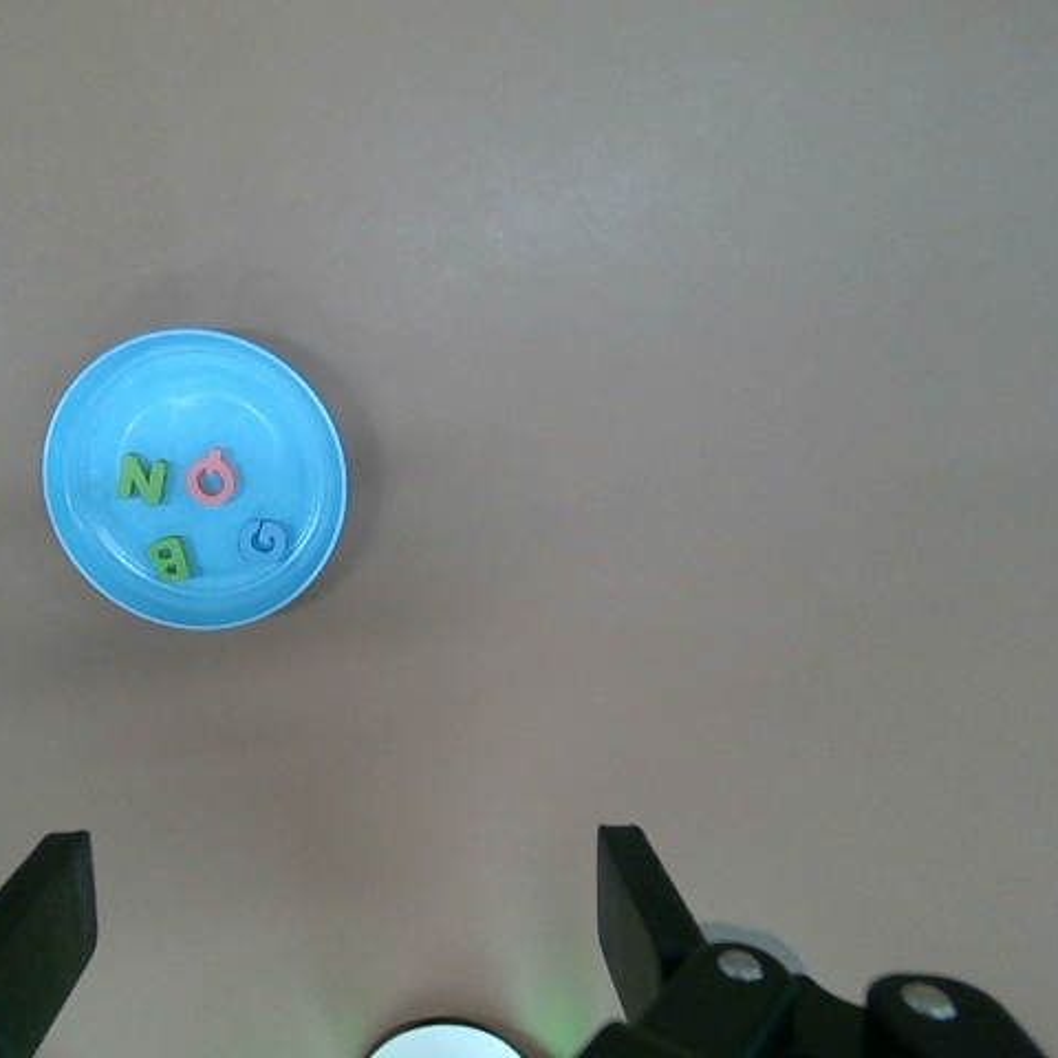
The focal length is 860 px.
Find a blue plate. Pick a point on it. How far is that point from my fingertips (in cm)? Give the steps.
Where the fingertips would meet: pixel (345, 843), depth ≈ 16.4 cm
Blue plate: pixel (192, 452), depth ≈ 56.8 cm
Forward = object depth − fingertip depth = 56.8 − 16.4 = 40.4 cm
Right of the fingertips ≈ -12.8 cm
Down from the fingertips ≈ -11.3 cm
Straight-line distance = √(forward² + right² + down²) = √(40.4² + (-12.8)² + (-11.3)²) = 43.9 cm
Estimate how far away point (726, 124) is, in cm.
52.0
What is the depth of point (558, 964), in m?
0.665
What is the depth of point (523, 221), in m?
0.535
